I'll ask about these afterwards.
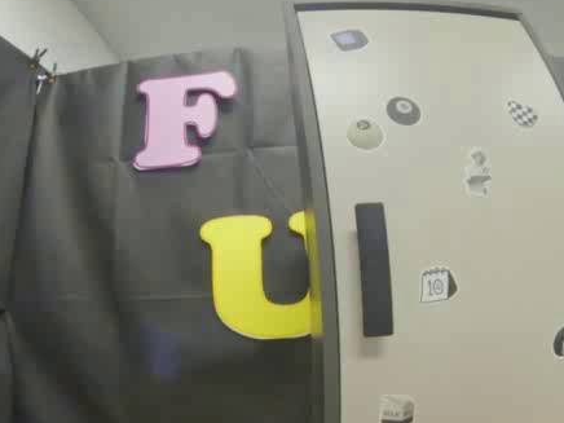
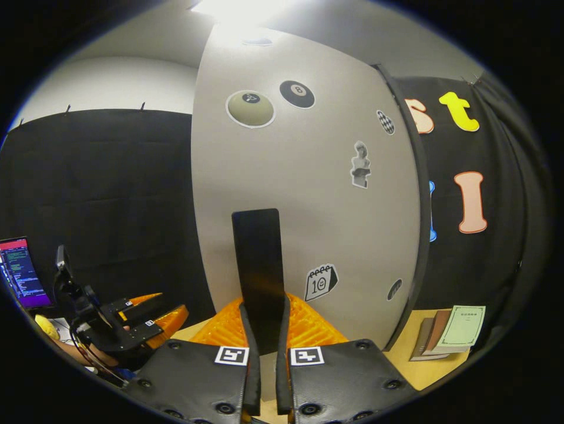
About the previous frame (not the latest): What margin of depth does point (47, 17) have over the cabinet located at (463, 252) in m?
1.375 m.

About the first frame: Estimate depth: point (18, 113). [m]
1.042 m.

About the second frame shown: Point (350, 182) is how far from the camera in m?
0.195 m.

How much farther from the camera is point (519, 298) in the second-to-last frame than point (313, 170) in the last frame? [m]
0.245 m.

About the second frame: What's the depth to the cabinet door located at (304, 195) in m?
0.169 m.

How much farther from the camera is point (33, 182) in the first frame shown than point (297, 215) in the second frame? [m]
0.836 m.

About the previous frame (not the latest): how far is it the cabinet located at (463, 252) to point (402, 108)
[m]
0.214 m.

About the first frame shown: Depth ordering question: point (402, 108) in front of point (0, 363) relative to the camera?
Yes.

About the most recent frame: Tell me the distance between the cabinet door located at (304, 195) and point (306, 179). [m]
0.017 m.

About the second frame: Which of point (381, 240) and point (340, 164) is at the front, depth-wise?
Point (340, 164).

